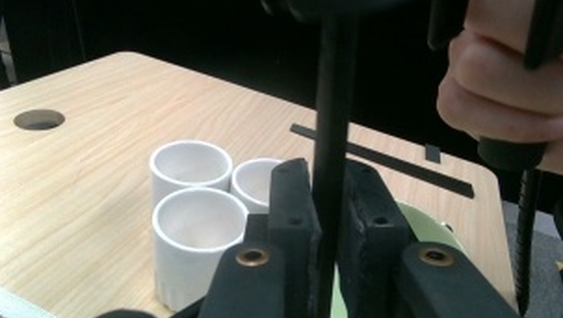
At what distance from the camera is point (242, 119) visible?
1.757 ft

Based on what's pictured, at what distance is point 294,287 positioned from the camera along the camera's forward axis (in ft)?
0.248

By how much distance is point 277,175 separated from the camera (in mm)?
96

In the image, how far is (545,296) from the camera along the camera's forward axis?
52.84 inches

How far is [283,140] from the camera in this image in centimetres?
50.7

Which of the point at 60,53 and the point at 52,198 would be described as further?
the point at 60,53

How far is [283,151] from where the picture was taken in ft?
1.589

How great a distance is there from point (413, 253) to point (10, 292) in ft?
0.957

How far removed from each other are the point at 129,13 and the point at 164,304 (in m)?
1.283

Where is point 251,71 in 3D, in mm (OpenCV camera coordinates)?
(-91, -265, 1231)

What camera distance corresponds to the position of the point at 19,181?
35.7cm

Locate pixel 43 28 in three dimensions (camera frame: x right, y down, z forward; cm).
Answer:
(-80.0, -43.7, 135.6)

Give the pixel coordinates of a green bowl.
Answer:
(439,224)

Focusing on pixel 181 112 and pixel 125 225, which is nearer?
pixel 125 225

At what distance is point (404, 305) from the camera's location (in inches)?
2.77

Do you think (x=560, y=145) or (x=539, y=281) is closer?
(x=560, y=145)

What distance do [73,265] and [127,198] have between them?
8.5cm

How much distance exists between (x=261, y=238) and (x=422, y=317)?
1.45 inches

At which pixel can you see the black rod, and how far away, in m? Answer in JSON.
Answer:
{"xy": [335, 103], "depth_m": 0.080}
